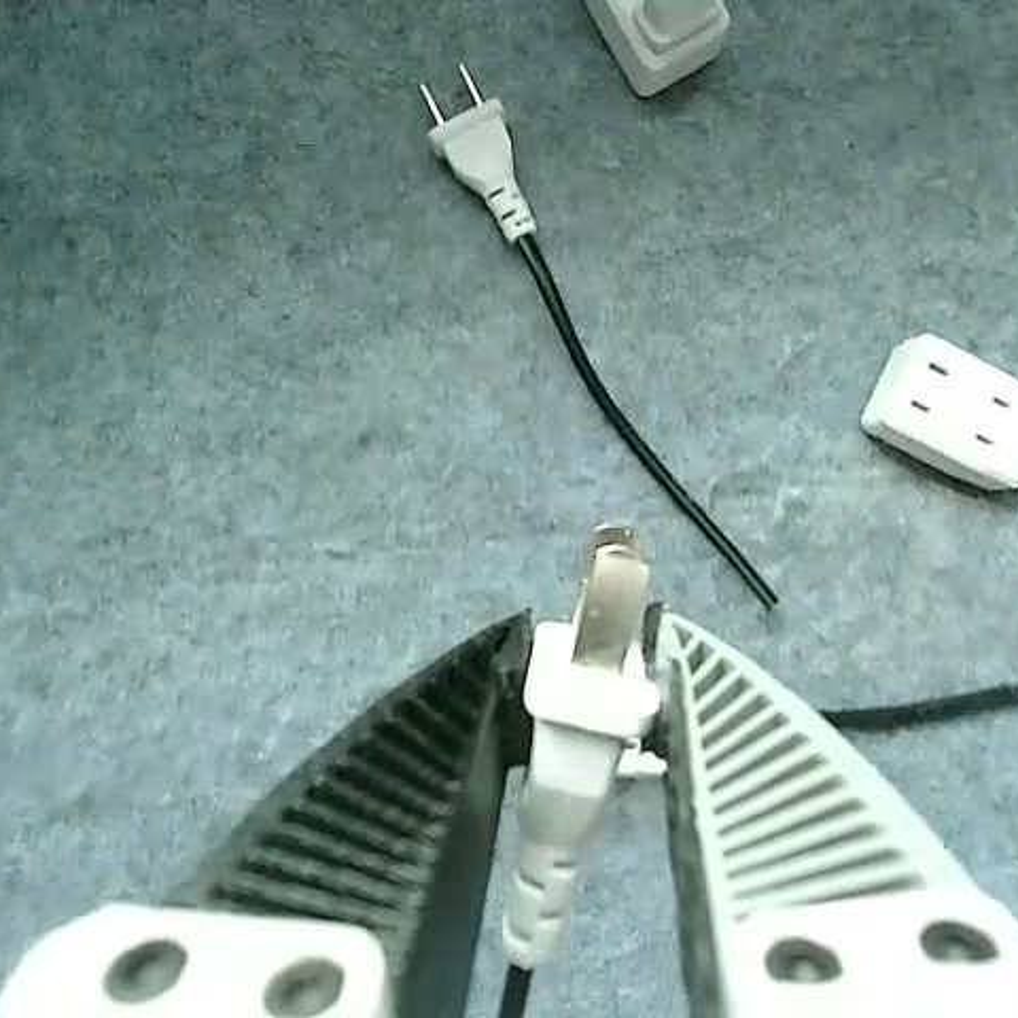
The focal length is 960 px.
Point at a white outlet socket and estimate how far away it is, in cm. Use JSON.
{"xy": [957, 412], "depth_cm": 26.7}
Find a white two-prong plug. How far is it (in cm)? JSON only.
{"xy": [569, 745], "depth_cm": 11.5}
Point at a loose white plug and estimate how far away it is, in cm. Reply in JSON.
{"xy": [474, 147], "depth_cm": 27.0}
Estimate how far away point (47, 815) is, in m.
0.280
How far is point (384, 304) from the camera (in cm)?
28.1
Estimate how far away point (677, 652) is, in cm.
12.0
